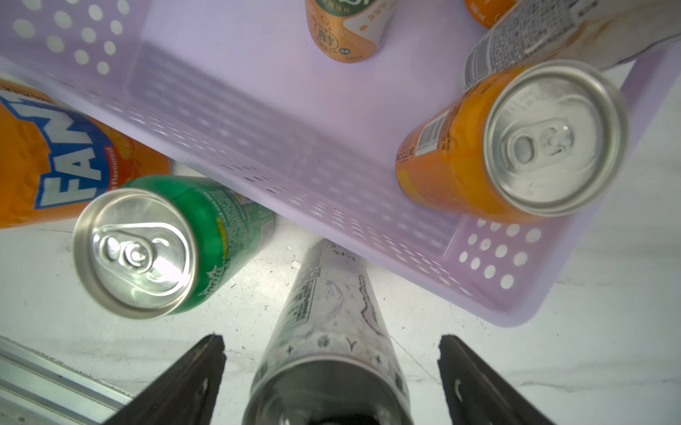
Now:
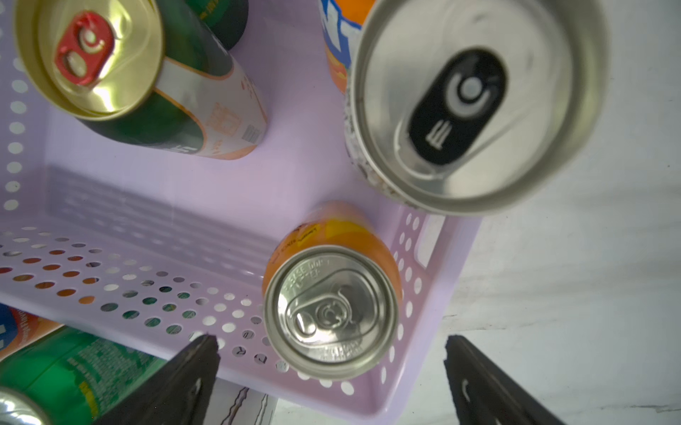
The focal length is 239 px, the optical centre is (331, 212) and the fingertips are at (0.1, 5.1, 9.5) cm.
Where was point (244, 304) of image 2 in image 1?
[338, 213]
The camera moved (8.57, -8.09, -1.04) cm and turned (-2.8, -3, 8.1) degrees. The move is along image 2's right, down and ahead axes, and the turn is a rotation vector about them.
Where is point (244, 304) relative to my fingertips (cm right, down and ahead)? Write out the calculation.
Same point in image 1: (338, 213)
Lens distortion: small
Corrected for the turn = (338, 213) rotated by (2.8, 3, -8.1) degrees = (350, 199)
Disparity in x = 350 - 244 = 106 px
Pixels from centre = 350 - 331 = 19 px
Depth = (focal length * move right - pixels from centre * move ahead) / disparity = (239 * 8.57 - 19 * (-1.04)) / 106 = (2048.23 - (-19.76)) / 106 = 2067.99 / 106 = 19.5 cm
Right of the camera ~ -7.1 cm
Down from the camera ~ 7.0 cm
Offset = (right, down, depth) - fingertips = (-7.1, 7.0, 19.5) - (0.1, 5.1, 9.5) = (-7.2, 1.9, 10.0) cm
Would the fingertips close on that exact spot? no
